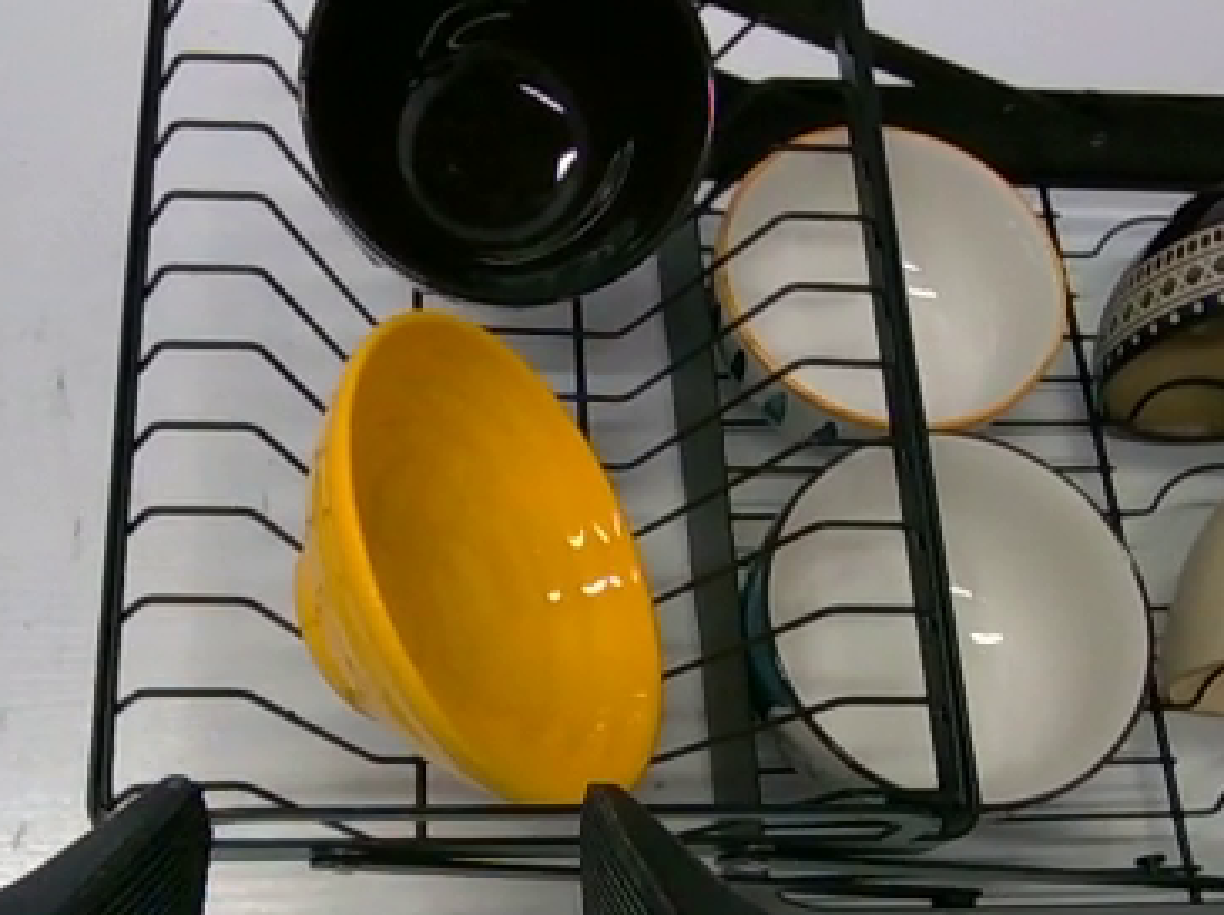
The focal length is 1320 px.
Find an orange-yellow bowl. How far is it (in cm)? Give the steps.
Location: (471, 591)
Edges: (386, 323), (534, 803)
Span in pixels = sqrt((534 - 386)**2 + (803 - 323)**2) = 502 px
Physical span ~ 11.4 cm
Distance from the camera = focal length * physical span / span in pixels = 1320 * 11.4 / 502 = 30.0 cm
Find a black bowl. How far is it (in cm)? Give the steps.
Location: (508, 72)
Edges: (303, 95), (712, 95)
Span in pixels = 712 - 303 = 409 px
Physical span ~ 11.0 cm
Distance from the camera = focal length * physical span / span in pixels = 1320 * 11.0 / 409 = 35.5 cm
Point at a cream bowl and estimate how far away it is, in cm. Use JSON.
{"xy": [1044, 584], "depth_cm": 37.2}
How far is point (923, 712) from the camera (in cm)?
35.0
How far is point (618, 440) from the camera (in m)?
0.47
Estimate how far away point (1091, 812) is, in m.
0.43
